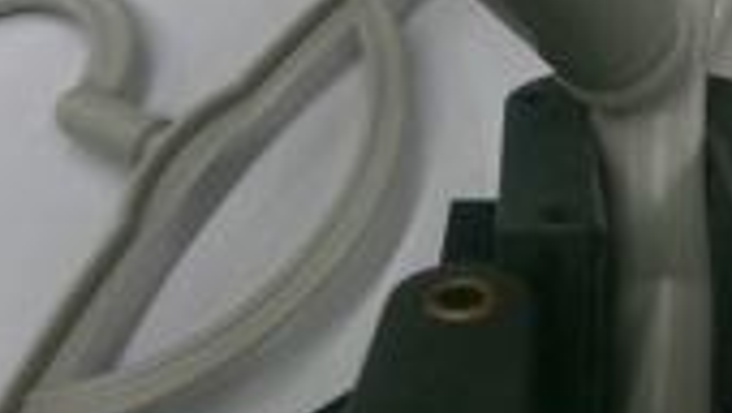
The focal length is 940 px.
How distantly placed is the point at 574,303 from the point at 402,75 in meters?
0.152

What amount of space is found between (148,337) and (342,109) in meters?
0.067

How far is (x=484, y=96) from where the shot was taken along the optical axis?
0.230m

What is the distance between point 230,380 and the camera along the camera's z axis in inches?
8.10

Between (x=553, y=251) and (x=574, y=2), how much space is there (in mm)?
22

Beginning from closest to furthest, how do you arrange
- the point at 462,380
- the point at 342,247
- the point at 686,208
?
the point at 462,380
the point at 686,208
the point at 342,247

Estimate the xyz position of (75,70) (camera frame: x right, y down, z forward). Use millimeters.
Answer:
(-71, -35, 249)

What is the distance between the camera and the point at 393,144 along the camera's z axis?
217 mm

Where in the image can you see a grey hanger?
(656,217)

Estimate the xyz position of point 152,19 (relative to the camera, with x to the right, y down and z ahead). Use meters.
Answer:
(-0.054, -0.049, 0.254)

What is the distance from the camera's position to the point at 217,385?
20.5 centimetres

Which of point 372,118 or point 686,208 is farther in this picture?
point 372,118

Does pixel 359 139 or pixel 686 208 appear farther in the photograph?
pixel 359 139

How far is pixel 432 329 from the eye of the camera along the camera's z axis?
70 millimetres

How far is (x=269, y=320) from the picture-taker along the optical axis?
200 millimetres

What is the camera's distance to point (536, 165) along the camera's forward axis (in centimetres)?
8.8

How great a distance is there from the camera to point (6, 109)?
0.810 ft

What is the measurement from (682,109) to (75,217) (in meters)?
0.169
